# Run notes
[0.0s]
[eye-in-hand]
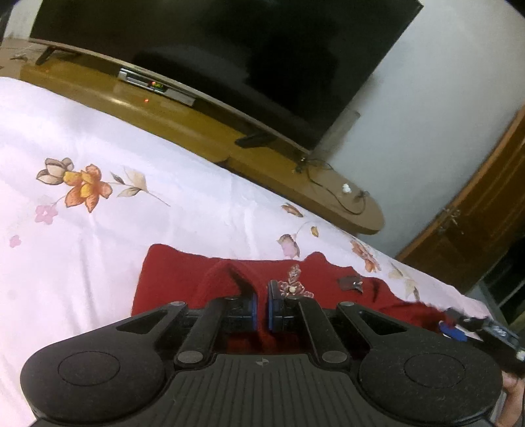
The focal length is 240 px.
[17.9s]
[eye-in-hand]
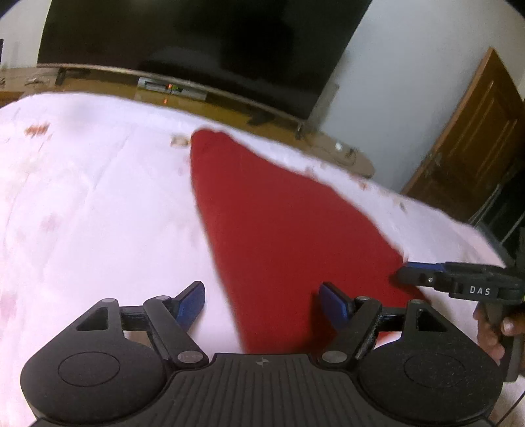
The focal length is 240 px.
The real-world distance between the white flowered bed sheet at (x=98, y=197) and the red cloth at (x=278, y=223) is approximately 169 millimeters.
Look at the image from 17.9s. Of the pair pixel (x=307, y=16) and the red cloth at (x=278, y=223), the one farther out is pixel (x=307, y=16).
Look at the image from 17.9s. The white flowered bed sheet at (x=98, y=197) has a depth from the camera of 174 millimeters.
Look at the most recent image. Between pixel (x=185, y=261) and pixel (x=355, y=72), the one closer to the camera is pixel (x=185, y=261).
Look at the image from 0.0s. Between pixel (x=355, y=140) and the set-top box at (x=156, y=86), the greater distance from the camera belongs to pixel (x=355, y=140).
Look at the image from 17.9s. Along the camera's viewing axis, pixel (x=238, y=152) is 306 millimeters out.
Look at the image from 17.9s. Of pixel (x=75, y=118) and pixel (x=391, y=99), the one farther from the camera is pixel (x=391, y=99).
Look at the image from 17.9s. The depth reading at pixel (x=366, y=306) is 94 millimeters.
